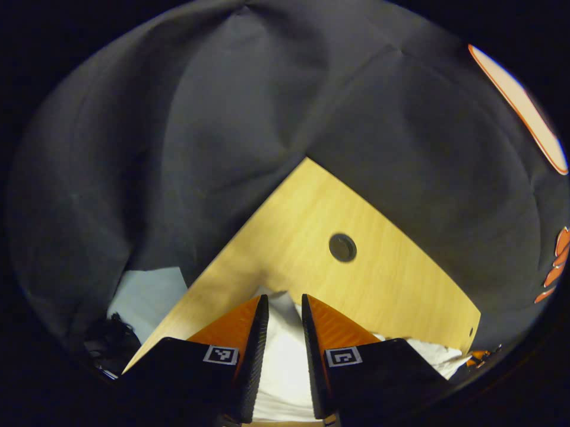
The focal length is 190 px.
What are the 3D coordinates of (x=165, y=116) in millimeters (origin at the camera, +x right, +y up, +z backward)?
(-177, 163, -204)

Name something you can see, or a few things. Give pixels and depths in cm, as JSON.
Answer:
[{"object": "booth wall", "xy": [240, 118], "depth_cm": 24.2}, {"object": "table", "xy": [383, 284], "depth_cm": 30.6}, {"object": "trousers", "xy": [282, 356], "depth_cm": 17.5}]

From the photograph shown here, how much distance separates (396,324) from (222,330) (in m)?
0.353

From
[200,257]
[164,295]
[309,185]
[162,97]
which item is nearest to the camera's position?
[162,97]

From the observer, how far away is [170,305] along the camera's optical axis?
0.683m

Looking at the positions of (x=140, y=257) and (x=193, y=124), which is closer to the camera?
(x=193, y=124)

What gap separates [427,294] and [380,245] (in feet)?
0.713

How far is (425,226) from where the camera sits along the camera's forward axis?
354 mm

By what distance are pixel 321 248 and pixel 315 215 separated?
0.069 meters

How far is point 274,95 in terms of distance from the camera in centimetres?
22.1

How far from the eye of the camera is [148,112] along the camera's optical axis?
18.2 centimetres

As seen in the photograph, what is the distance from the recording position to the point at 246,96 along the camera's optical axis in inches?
8.43

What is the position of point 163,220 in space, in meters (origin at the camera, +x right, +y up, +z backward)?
(-0.297, -0.018, -0.397)

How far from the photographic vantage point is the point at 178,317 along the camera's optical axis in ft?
0.540

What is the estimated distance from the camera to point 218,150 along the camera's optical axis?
276 mm

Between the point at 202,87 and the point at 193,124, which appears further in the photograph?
the point at 193,124

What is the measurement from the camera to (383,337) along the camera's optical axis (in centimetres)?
23.7

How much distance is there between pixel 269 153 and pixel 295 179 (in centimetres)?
8.0
